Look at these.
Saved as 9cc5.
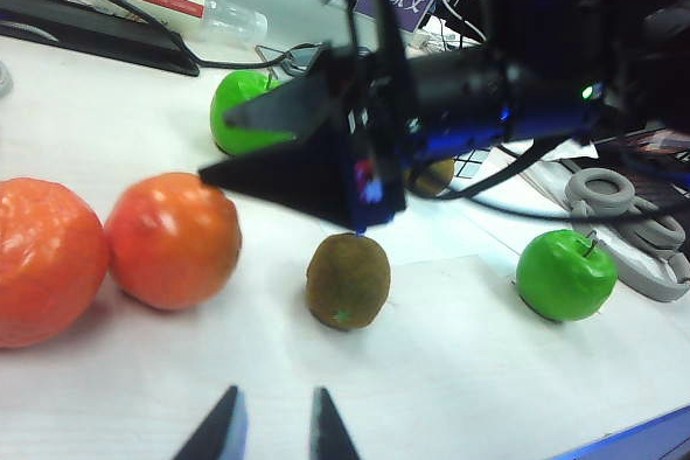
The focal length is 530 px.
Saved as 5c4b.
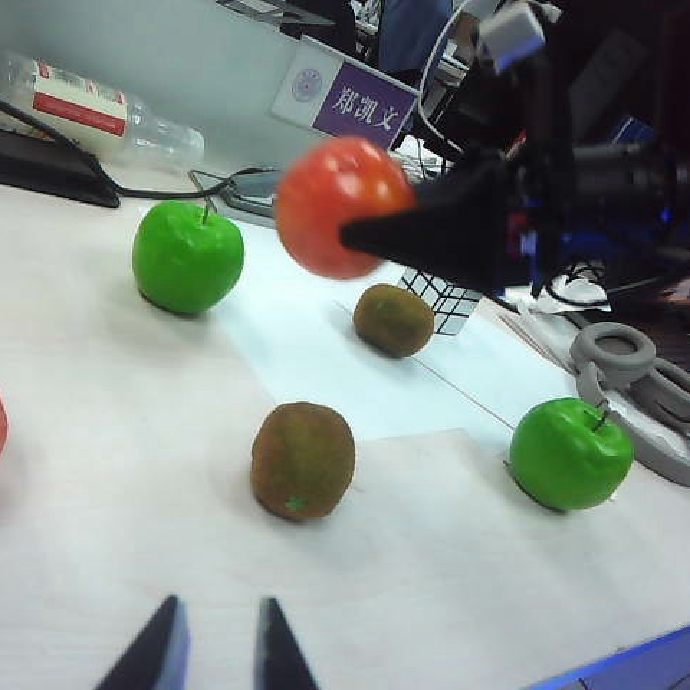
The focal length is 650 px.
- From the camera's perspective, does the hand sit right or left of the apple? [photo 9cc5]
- Left.
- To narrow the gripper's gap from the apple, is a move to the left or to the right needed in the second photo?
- Left.
